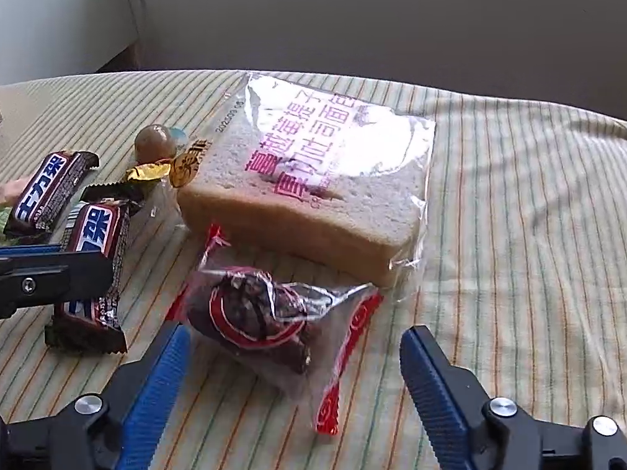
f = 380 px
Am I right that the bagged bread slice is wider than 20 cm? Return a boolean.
False
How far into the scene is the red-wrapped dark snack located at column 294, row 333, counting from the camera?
Approx. 11.8 cm.
